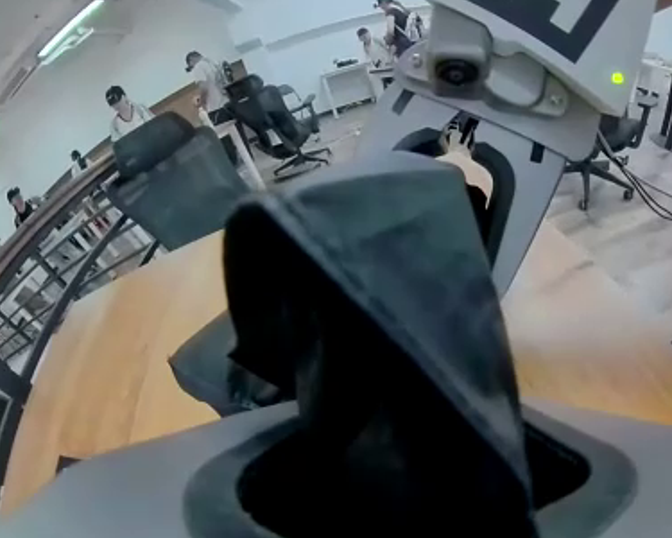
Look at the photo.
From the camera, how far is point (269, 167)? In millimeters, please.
About 3121mm.
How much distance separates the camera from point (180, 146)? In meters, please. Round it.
About 1.05m.
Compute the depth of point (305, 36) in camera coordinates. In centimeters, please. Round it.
About 341cm.
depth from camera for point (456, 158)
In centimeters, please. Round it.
About 43cm.
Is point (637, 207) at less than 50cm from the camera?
No.
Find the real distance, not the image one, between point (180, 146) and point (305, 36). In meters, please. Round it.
About 3.78m.
